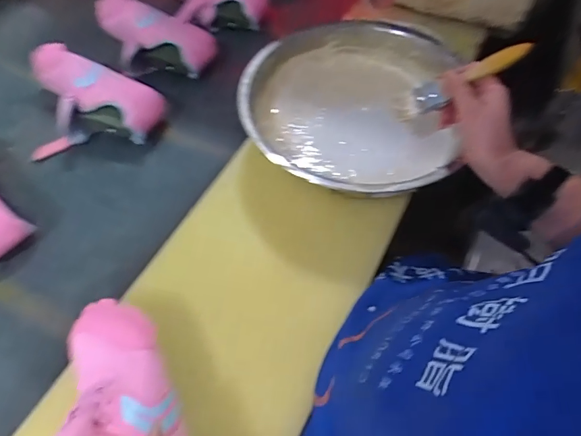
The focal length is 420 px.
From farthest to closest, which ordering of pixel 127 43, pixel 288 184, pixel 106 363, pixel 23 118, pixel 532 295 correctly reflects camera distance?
pixel 127 43 > pixel 23 118 > pixel 288 184 > pixel 106 363 > pixel 532 295

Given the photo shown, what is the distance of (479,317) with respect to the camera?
0.985 feet

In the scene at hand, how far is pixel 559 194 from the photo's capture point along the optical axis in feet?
1.461

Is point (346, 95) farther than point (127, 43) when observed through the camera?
No

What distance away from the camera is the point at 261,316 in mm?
556

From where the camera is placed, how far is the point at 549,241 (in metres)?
0.461

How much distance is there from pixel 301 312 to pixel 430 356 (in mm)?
266

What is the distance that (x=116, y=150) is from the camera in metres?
0.716

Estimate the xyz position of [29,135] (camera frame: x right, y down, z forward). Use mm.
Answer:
(-485, -152, 772)

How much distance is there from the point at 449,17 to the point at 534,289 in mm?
685

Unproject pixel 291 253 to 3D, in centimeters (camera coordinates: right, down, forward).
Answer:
(0.1, 4.9, 57.6)

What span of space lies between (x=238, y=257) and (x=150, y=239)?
5.88 inches

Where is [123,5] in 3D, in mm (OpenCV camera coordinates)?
(-332, -423, 828)

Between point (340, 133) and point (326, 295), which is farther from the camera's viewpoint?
point (340, 133)

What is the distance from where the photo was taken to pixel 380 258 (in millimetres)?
568

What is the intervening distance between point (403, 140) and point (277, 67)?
0.224 meters

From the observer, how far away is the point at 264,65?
24.68 inches

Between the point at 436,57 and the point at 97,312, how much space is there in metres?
0.594

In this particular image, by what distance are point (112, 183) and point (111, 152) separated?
6.0cm

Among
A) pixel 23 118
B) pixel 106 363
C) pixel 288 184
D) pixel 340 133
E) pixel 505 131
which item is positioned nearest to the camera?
pixel 106 363

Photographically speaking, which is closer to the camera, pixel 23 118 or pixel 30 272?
pixel 30 272

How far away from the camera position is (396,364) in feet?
1.096

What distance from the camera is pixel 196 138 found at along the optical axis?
736 mm
